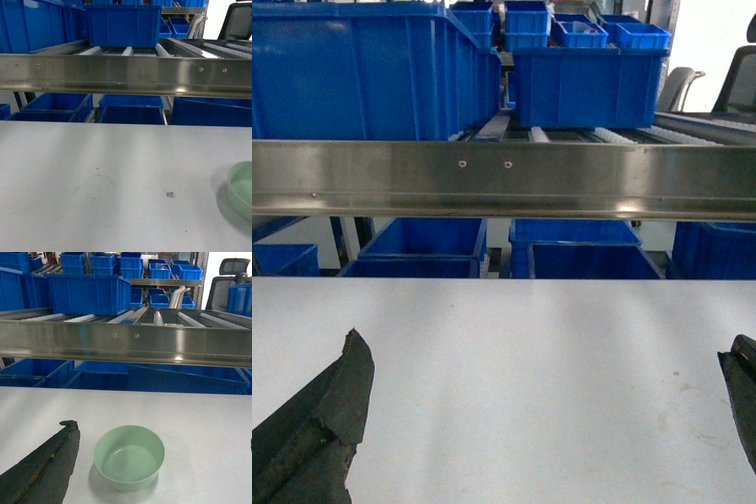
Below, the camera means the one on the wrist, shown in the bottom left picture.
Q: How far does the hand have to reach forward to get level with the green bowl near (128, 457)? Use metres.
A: 0.193 metres
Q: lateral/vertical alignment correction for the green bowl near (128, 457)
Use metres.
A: 0.046 metres to the left, then 0.248 metres down
